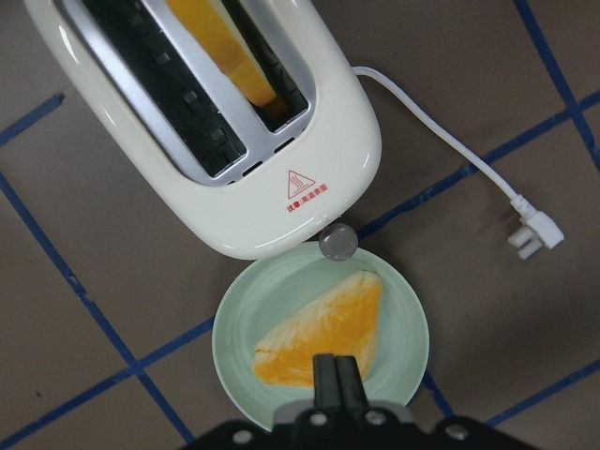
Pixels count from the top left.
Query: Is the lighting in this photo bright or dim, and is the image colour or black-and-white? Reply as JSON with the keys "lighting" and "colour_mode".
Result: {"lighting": "dim", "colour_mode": "colour"}
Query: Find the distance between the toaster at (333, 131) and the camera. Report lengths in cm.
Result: 23.4 cm
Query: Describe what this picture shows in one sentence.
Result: A gripper is above a pale green plate holding a yellow and white piece that looks like bread, next to a white toaster with an unplugged cord on a brown tiled surface with blue lines.
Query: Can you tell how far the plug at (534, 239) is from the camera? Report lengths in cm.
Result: 38.4 cm
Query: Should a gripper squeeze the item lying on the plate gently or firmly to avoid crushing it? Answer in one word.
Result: Gently
